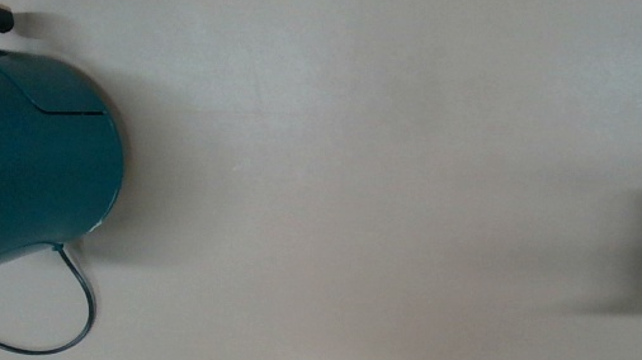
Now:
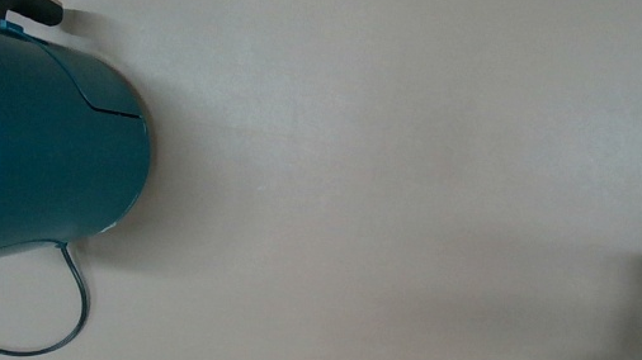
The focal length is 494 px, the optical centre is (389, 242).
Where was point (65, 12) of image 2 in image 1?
[15, 16]
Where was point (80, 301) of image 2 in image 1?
[85, 298]
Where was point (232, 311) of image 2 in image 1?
[228, 293]
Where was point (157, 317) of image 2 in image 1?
[159, 307]
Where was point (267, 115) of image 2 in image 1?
[230, 93]
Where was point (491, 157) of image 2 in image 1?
[468, 105]
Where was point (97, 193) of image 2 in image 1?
[67, 195]
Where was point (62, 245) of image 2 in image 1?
[59, 246]
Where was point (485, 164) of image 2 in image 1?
[462, 113]
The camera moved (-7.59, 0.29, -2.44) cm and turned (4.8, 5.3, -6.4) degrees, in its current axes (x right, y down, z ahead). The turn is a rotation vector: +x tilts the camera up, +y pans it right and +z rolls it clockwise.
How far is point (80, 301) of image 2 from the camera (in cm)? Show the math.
In image 1: (85, 298)
Lens distortion: small
Without the rotation = (85, 298) rotated by (-4.8, -5.3, 6.4) degrees = (7, 306)
Parallax in x = 7 - 80 = -73 px
Pixels from centre = 7 - 389 = -382 px
Depth = (focal length × move right - pixels from centre × move ahead) / parallax = (494 × (-7.59) - (-382) × (-2.44)) / (-73) = (-3749.46 - 932.08) / (-73) = -4681.54 / (-73) = 64.1 cm
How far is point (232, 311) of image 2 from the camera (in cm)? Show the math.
In image 1: (228, 293)
Lens distortion: small
Without the rotation = (228, 293) rotated by (-4.8, -5.3, 6.4) degrees = (166, 316)
Parallax in x = 166 - 232 = -66 px
Pixels from centre = 166 - 389 = -223 px
Depth = (focal length × move right - pixels from centre × move ahead) / parallax = (494 × (-7.59) - (-223) × (-2.44)) / (-66) = (-3749.46 - 544.12) / (-66) = -4293.58 / (-66) = 65.1 cm
